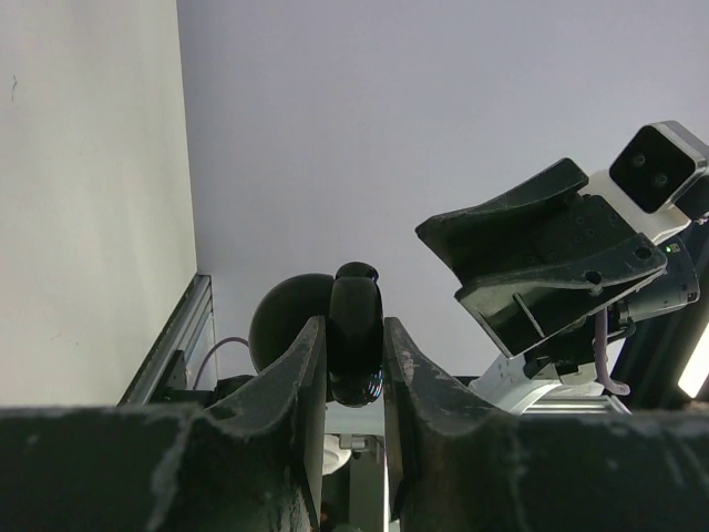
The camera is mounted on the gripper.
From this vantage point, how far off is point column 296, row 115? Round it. The estimated depth of point column 296, row 115 from the camera is 0.70 m.
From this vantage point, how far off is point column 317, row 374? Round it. The estimated depth of point column 317, row 374 from the camera is 0.09 m.
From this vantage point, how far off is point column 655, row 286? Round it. The estimated depth of point column 655, row 286 from the camera is 0.30 m.
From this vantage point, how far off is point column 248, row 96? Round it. The estimated depth of point column 248, row 96 from the camera is 0.68 m.
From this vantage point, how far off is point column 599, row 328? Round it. The estimated depth of point column 599, row 328 from the camera is 0.32 m.
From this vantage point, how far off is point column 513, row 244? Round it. The estimated depth of point column 513, row 244 from the camera is 0.28 m.
